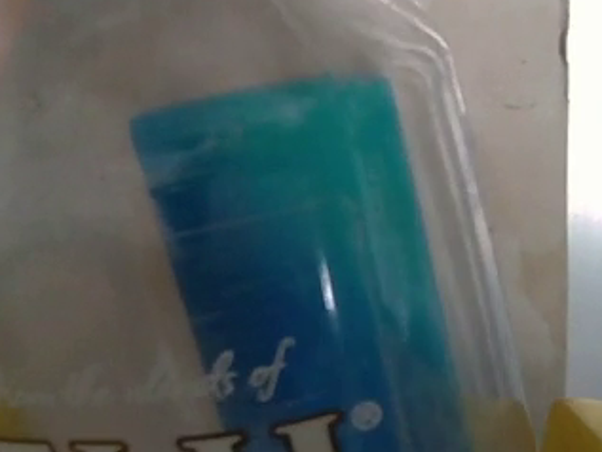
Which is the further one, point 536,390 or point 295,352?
point 536,390

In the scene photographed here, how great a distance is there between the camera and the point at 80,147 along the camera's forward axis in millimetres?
68

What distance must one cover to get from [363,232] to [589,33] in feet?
0.175

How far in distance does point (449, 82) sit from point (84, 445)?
0.065 metres

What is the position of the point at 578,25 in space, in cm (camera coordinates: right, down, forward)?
(3.8, -2.7, 10.0)

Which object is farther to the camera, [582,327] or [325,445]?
[582,327]

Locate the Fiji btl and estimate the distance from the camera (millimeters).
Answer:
(236, 268), 65 millimeters

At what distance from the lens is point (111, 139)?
68mm

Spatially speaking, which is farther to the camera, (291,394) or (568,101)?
(568,101)

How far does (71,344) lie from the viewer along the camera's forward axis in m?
0.069

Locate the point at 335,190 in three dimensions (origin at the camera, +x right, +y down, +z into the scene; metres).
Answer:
(0.003, -0.003, 0.066)

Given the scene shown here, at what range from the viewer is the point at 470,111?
0.103m

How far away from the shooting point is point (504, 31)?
0.326 ft

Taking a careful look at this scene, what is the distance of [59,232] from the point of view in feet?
0.223

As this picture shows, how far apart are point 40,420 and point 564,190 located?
75 mm

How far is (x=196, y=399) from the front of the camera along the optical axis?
6.8 centimetres

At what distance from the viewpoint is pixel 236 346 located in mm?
67

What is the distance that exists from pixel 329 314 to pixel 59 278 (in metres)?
0.025
